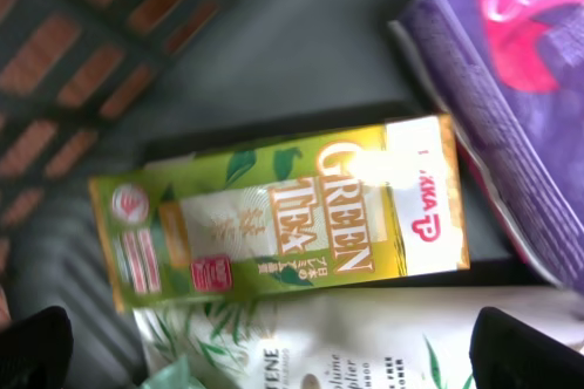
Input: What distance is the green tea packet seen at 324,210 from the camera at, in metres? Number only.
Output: 0.13
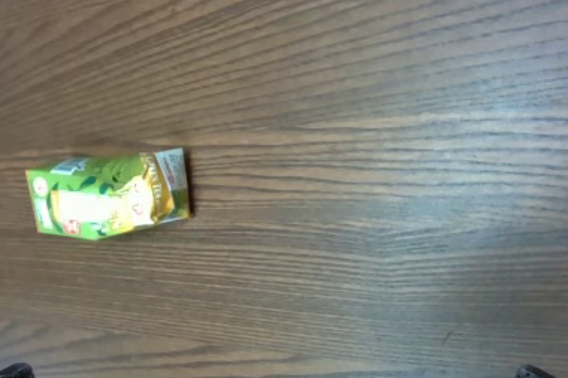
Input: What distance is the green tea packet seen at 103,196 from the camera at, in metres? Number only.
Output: 0.36
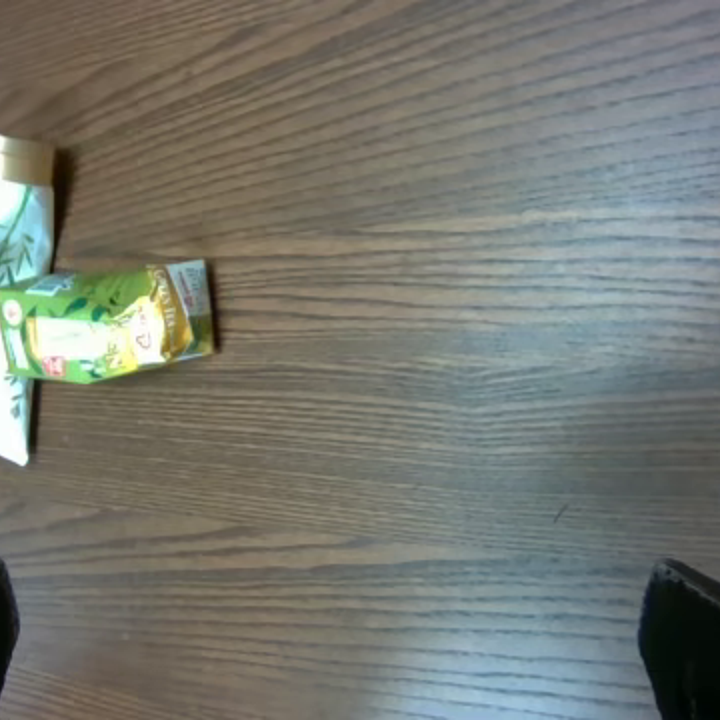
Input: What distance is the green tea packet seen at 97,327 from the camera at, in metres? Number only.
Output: 0.35
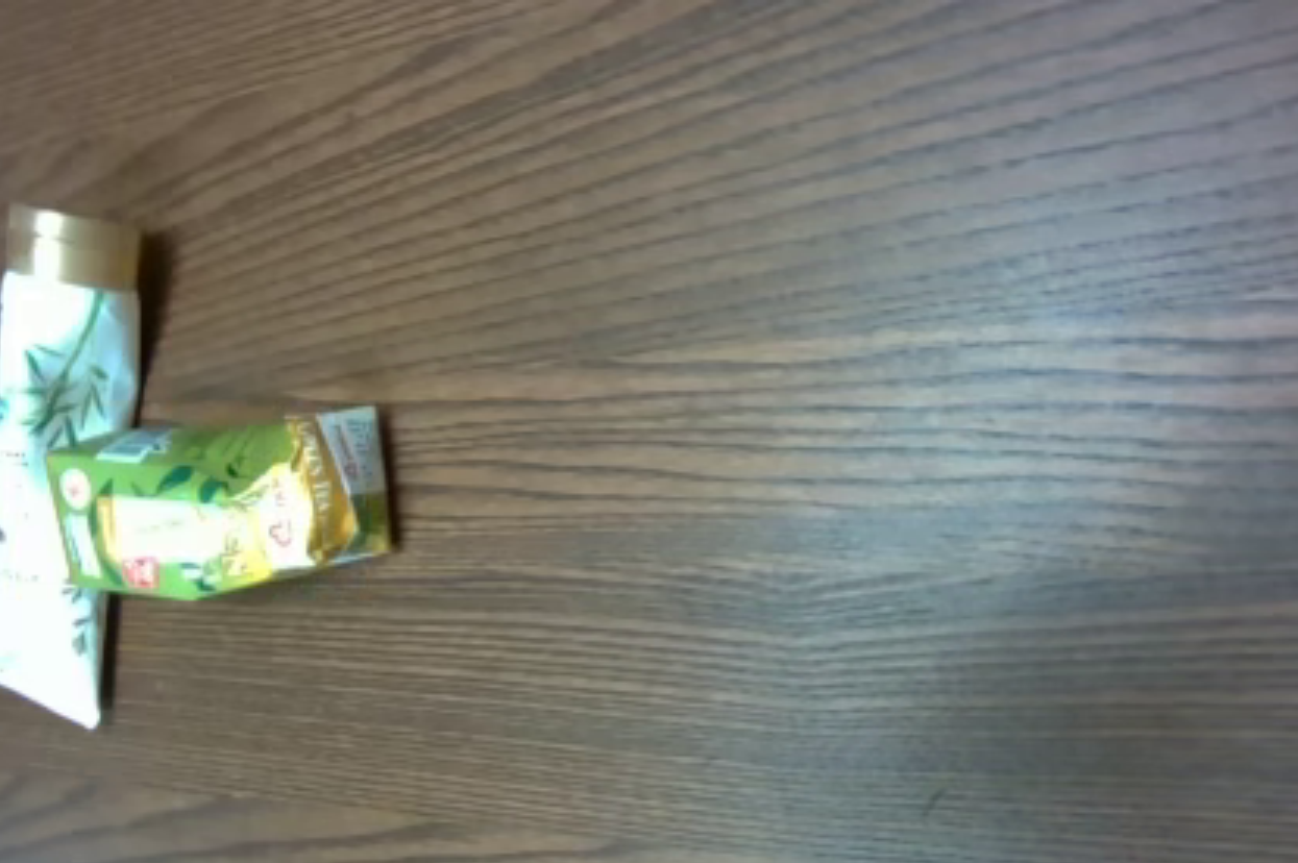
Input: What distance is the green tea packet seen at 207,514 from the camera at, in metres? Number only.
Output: 0.35
